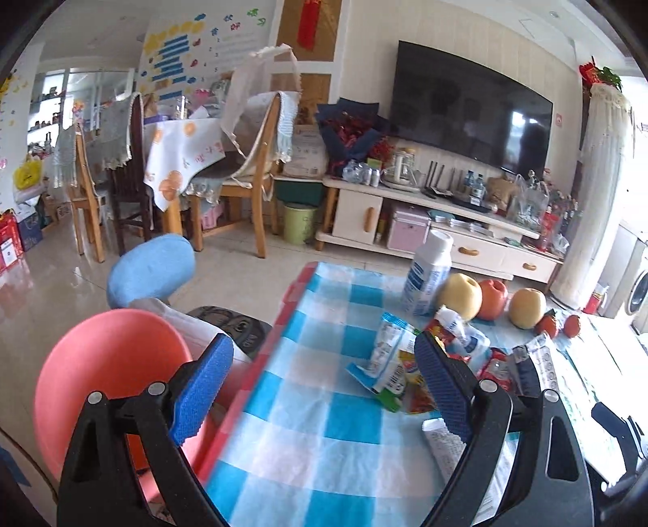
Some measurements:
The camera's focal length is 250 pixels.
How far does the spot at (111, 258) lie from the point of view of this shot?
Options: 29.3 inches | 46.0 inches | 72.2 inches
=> 46.0 inches
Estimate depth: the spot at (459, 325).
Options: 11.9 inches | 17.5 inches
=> 11.9 inches
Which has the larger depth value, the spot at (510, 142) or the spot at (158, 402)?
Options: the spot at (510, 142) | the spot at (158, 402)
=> the spot at (510, 142)
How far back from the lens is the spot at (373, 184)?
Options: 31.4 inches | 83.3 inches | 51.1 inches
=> 51.1 inches
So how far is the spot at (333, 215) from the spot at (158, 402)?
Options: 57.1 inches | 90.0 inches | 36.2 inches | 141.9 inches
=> 57.1 inches
